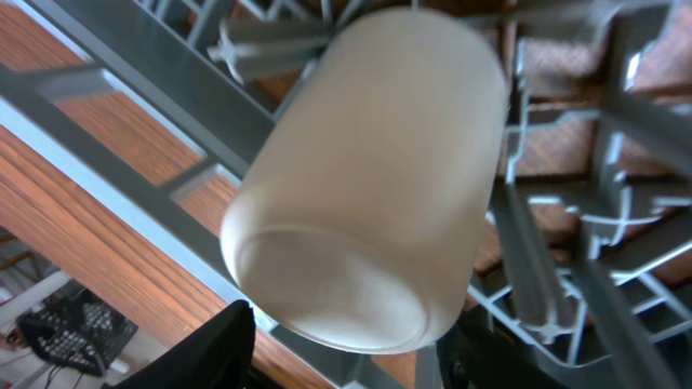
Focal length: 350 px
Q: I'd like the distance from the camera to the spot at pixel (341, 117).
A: 0.084 metres
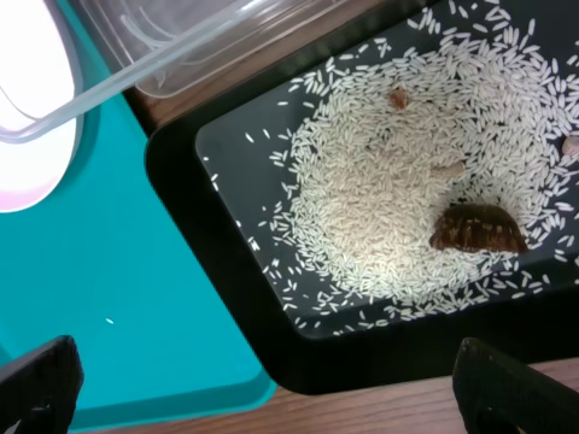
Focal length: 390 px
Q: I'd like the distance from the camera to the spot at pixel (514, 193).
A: 0.207 metres
